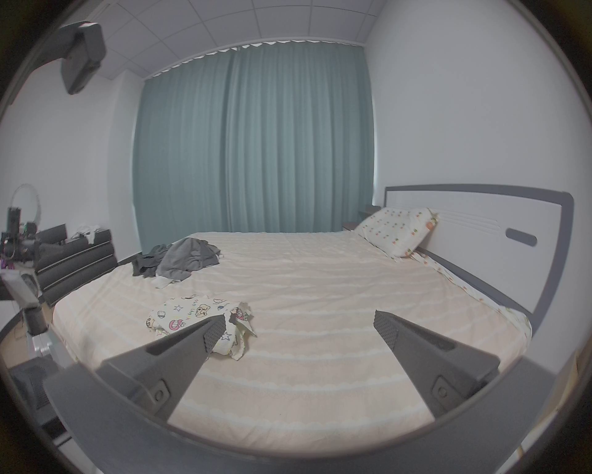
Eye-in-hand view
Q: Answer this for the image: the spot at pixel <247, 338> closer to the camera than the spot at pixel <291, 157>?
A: Yes
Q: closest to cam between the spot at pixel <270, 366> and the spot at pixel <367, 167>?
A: spot at pixel <270, 366>
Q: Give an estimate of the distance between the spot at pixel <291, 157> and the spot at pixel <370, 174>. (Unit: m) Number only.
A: 0.93
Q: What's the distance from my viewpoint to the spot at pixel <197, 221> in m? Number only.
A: 1.78
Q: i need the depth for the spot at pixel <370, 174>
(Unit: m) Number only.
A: 1.67
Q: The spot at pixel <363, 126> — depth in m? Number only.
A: 1.53
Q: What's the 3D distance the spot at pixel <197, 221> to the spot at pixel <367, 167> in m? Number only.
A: 2.13
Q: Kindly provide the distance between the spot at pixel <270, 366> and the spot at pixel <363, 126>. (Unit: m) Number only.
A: 2.15
